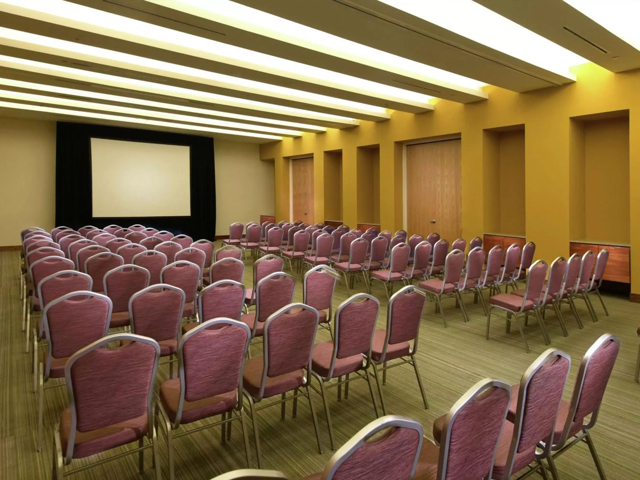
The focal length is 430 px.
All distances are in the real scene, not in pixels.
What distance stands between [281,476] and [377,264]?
6.71m

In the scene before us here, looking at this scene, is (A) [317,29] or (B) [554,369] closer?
(B) [554,369]

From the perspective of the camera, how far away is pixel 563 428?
2.17 meters

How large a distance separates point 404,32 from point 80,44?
494 centimetres

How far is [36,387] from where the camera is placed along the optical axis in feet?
11.9

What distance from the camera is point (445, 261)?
20.9 ft

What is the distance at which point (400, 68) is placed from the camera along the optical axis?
7544 millimetres

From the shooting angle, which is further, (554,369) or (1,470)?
(1,470)

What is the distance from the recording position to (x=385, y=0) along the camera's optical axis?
4.80m

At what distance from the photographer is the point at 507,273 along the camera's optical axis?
6504mm

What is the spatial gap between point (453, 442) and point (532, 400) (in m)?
0.52

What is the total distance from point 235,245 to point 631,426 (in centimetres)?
906

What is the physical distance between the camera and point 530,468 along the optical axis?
253 cm

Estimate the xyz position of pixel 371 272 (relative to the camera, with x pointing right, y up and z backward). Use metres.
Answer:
(0.87, -0.56, -7.34)

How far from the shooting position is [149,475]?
2.57 m

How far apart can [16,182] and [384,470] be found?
14.8m

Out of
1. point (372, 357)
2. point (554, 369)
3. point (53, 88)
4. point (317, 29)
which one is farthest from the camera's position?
point (53, 88)

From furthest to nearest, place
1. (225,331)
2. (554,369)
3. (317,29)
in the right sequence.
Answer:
(317,29)
(225,331)
(554,369)

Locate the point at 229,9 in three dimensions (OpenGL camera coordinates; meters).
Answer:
(-1.22, 3.09, -5.69)

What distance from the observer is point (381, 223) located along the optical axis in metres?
12.1

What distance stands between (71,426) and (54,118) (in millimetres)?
12927

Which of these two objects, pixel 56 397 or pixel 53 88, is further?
pixel 53 88

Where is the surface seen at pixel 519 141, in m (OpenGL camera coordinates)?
(4.43, 2.19, -9.64)
